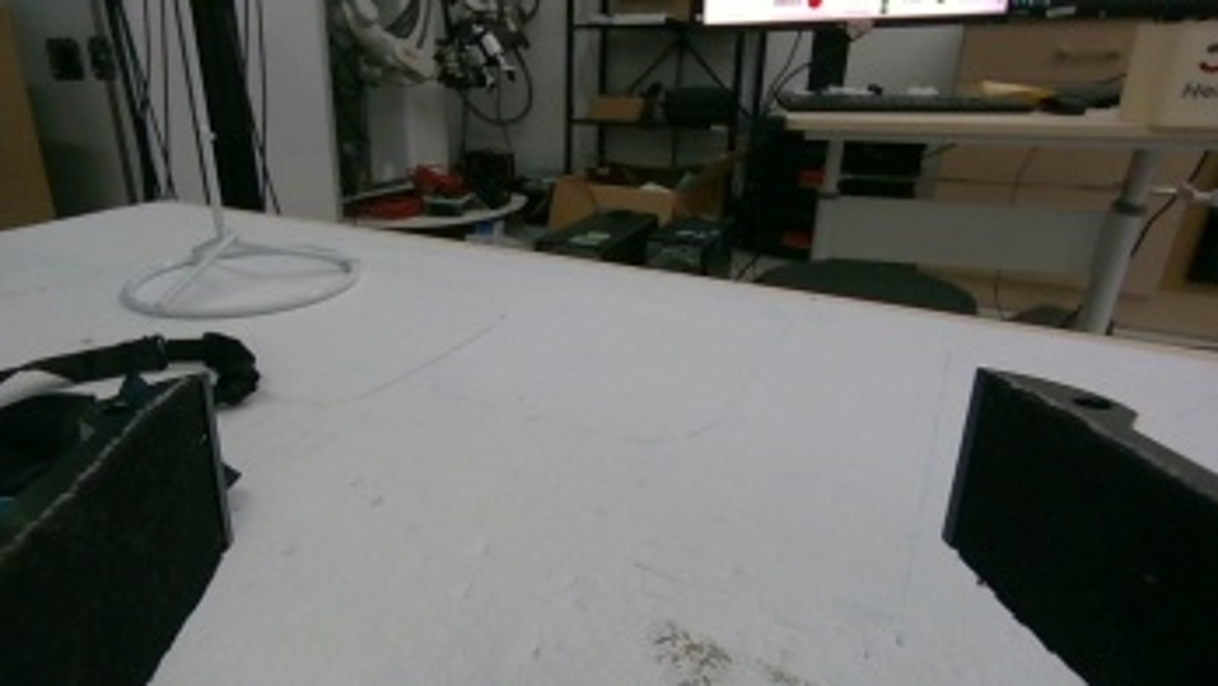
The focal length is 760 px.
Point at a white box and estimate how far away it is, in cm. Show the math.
Position in the image: (1188, 68)
Edge pixels: (1183, 26), (1183, 127)
Apparent size = 127 - 26 = 101 px
True size ≈ 14.3 cm
Depth = focal length · true size / apparent size = 760 · 14.3 / 101 = 107.6 cm
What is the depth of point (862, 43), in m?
2.708
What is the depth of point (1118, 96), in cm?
135.1
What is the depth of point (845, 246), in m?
1.764
